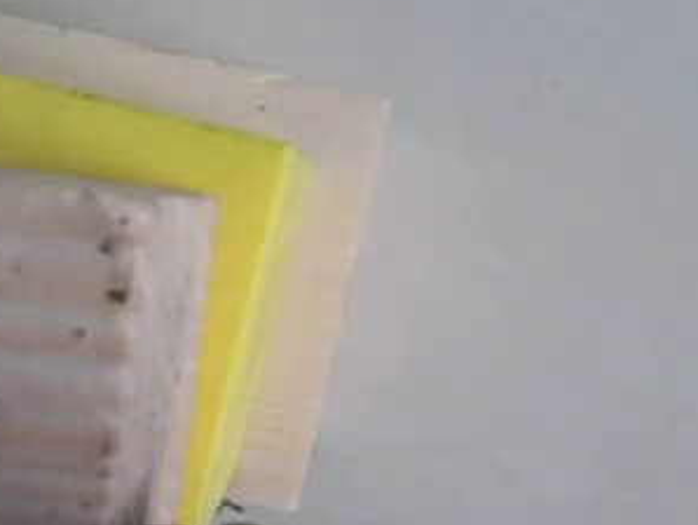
depth at the spot at x=579, y=153: 29.0cm
nearer item, the spot at x=375, y=146 vs the spot at x=525, y=411: the spot at x=375, y=146
line length the spot at x=497, y=240 to the spot at x=375, y=146: 8.8cm
depth to the spot at x=415, y=80: 29.1cm
the spot at x=436, y=268 camera distance: 29.3cm
